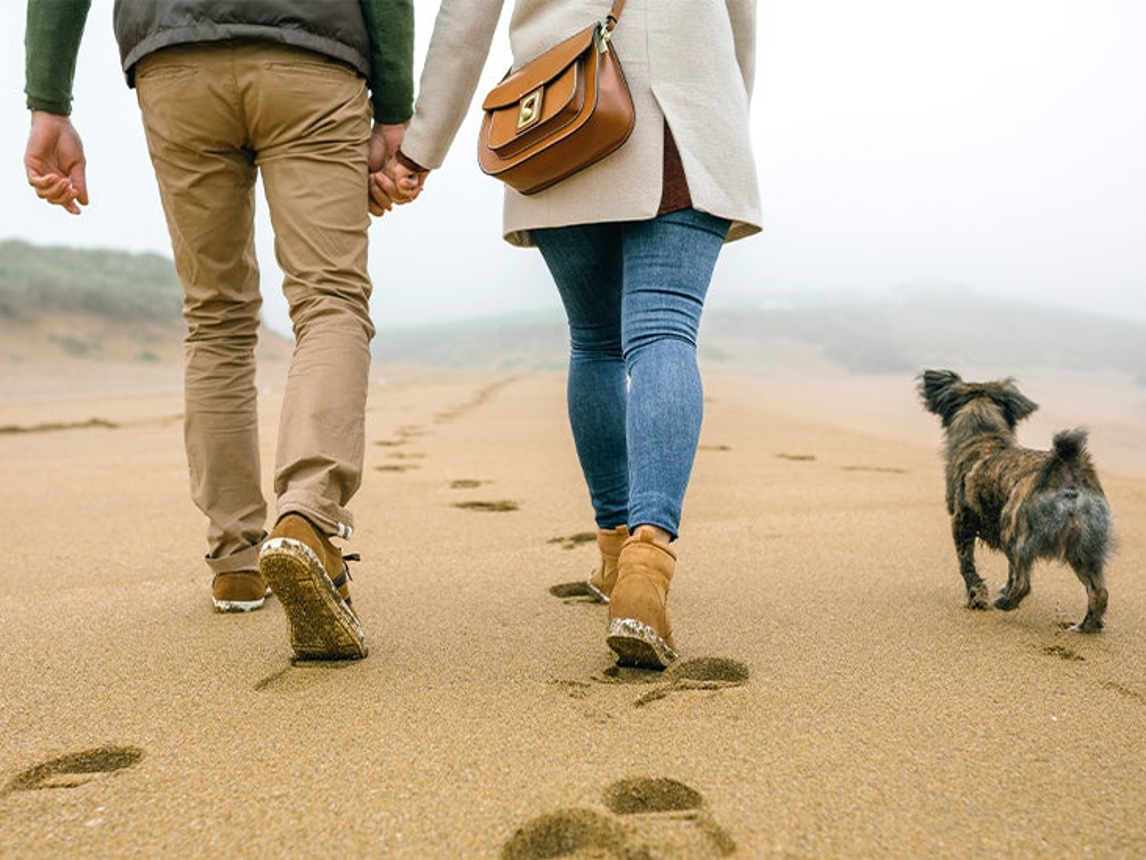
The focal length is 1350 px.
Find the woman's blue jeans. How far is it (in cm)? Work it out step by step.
Pixel: (634, 356)
Edge pixels: (634, 221), (634, 528)
Apparent size = 528 - 221 = 307 px
Physical size ≈ 49.7 cm
Depth = focal length × physical size / apparent size = 1350 × 49.7 / 307 = 218.6 cm
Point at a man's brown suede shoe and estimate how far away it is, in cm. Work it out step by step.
Pixel: (312, 591)
Edge pixels: (282, 517), (340, 658)
Apparent size = √((340 - 282)² + (658 - 517)²) = 152 px
Physical size ≈ 22.8 cm
Depth = focal length × physical size / apparent size = 1350 × 22.8 / 152 = 202.5 cm
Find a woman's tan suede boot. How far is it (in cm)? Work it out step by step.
Pixel: (642, 605)
Edge pixels: (641, 664), (644, 531)
Apparent size = √((644 - 641)² + (664 - 531)²) = 133 px
Physical size ≈ 19.8 cm
Depth = focal length × physical size / apparent size = 1350 × 19.8 / 133 = 201.0 cm
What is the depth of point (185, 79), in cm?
215.5
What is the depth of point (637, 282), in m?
2.175
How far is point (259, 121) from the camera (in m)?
2.180
